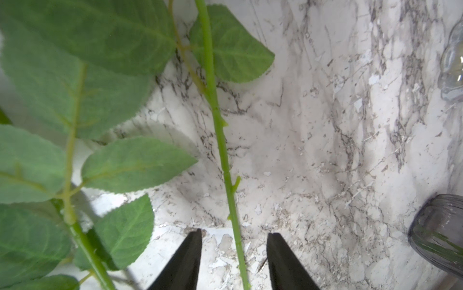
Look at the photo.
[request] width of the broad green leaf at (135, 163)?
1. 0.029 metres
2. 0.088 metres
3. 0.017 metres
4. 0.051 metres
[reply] 1
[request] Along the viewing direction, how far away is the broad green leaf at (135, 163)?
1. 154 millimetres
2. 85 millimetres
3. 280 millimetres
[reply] 2
